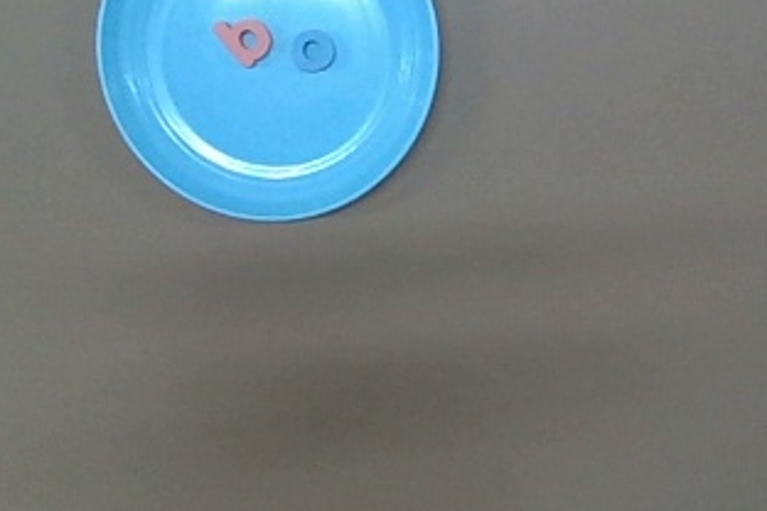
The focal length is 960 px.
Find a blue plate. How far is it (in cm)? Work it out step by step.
Position in the image: (269, 47)
Edge pixels: (99, 47), (438, 47)
Apparent span = 438 - 99 = 339 px
True span: about 19.6 cm
Distance = focal length * true span / apparent span = 960 * 19.6 / 339 = 55.5 cm
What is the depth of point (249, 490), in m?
0.62
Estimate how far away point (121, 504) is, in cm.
62.0
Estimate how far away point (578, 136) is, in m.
0.58
